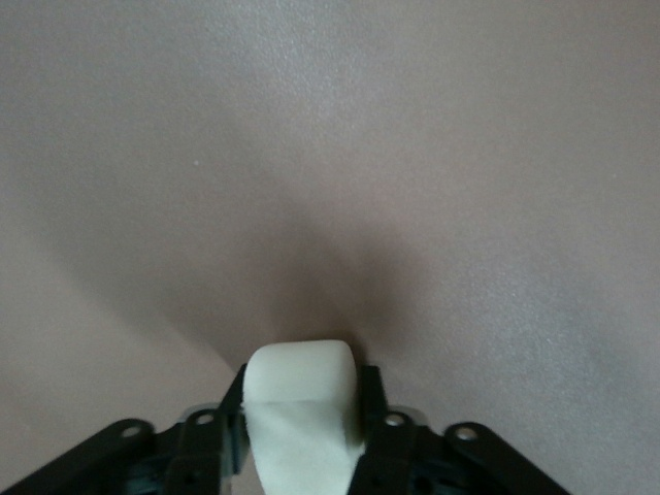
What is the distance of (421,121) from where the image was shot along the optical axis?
0.459 feet

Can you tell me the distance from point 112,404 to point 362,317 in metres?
0.12

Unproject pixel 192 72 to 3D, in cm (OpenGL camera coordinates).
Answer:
(-5.1, 6.5, -14.4)

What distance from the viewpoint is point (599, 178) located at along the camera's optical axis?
0.453 ft

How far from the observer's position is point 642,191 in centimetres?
13.8

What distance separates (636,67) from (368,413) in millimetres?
142

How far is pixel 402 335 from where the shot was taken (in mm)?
157

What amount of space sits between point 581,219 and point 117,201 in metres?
0.17

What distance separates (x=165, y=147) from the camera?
0.15m

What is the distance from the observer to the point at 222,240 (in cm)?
15.6

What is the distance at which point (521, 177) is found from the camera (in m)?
0.14

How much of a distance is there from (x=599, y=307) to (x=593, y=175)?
49 millimetres

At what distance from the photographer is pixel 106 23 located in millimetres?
144

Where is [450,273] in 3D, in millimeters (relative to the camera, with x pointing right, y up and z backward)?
(44, -8, -150)

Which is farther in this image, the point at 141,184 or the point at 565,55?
the point at 141,184

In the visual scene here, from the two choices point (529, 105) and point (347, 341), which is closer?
point (529, 105)

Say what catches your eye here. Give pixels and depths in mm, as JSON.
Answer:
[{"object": "pale bun", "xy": [301, 397], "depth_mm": 123}]
